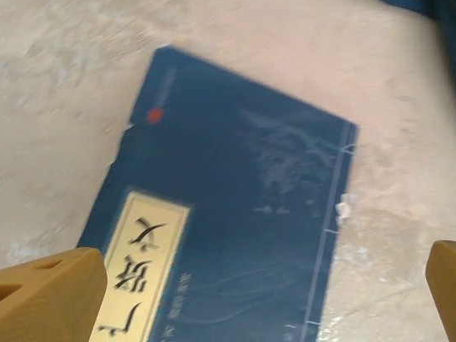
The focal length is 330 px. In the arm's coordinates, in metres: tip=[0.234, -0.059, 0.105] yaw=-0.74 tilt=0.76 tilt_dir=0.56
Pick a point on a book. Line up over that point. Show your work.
Book: at (238, 209)
Going straight down, the gripper lands at: (224, 245)
Error right in the picture ≈ 0.007 m
Error up in the picture ≈ 0.019 m
Picture right, in the arm's axes = (cos(yaw), sin(yaw)) = (cos(-0.74), sin(-0.74)) = (0.738, -0.674)
Picture up, in the arm's axes = (-sin(yaw), cos(yaw)) = (0.674, 0.738)
Move = error right · picture right + error up · picture up = 0.007 · (0.738, -0.674) + 0.019 · (0.674, 0.738) = (0.018, 0.009) m
Target = tip + move = (0.234, -0.059) + (0.018, 0.009) = (0.252, -0.050) m
Length of the move = √(0.018² + 0.009²) = 0.02012 m
Lined up before moving (within 0.02 m)? 0.02012 ≥ 0.02, so no
